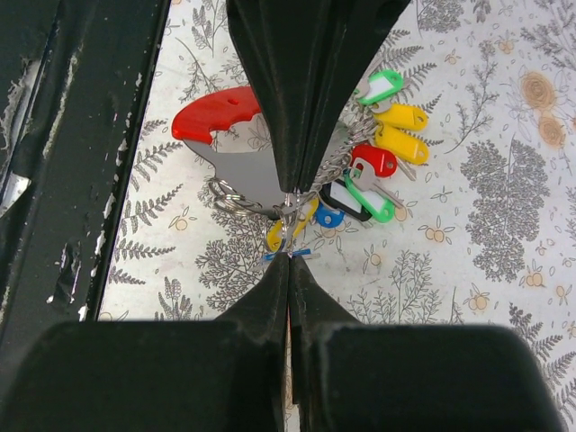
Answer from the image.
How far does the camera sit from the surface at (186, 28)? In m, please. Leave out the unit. 0.26
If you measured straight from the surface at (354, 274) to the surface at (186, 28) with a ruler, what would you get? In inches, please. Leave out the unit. 9
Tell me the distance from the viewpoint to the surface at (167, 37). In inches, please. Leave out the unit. 10
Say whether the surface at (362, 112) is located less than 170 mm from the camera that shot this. no
